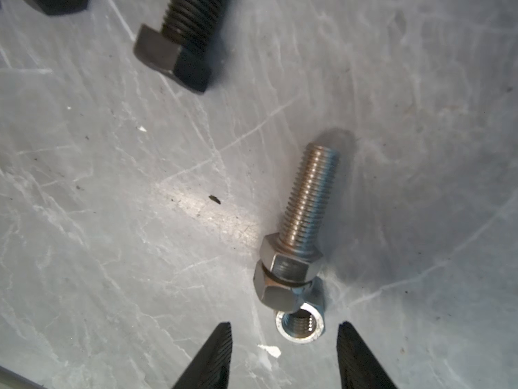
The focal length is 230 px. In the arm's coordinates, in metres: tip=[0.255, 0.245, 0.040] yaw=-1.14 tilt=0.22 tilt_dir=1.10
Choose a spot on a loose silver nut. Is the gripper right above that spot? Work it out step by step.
Loose silver nut: at (300, 326)
Spot straight below the gripper: (286, 307)
Gap right in the picture ~ 0.007 m
Gap up in the picture ~ -0.012 m
Picture right, in the arm's axes = (cos(yaw), sin(yaw)) = (cos(-1.14), sin(-1.14)) = (0.418, -0.909)
Picture up, in the arm's axes = (-sin(yaw), cos(yaw)) = (0.909, 0.418)
Move = gap right * picture right + gap up * picture up = 0.007 * (0.418, -0.909) + (-0.012) * (0.909, 0.418) = (-0.008, -0.011) m
Target = tip + move = (0.255, 0.245) + (-0.008, -0.011) = (0.247, 0.234) m
Distance to move = sqrt((-0.008)**2 + (-0.011)**2) = 0.014 m
Lined up (within 0.02 m)? 0.014 < 0.02, so yes
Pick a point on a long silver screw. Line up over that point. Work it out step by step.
Long silver screw: at (310, 201)
Spot straight below the gripper: (286, 307)
Gap right in the picture ~ 0.010 m
Gap up in the picture ~ 0.050 m
Picture right, in the arm's axes = (cos(yaw), sin(yaw)) = (cos(-1.14), sin(-1.14)) = (0.418, -0.909)
Picture up, in the arm's axes = (-sin(yaw), cos(yaw)) = (0.909, 0.418)
Move = gap right * picture right + gap up * picture up = 0.010 * (0.418, -0.909) + 0.050 * (0.909, 0.418) = (0.050, 0.012) m
Target = tip + move = (0.255, 0.245) + (0.050, 0.012) = (0.305, 0.257) m
Distance to move = sqrt(0.050**2 + 0.012**2) = 0.051 m
Lined up to begin with (within 0.02 m)? 0.051 >= 0.02, so no
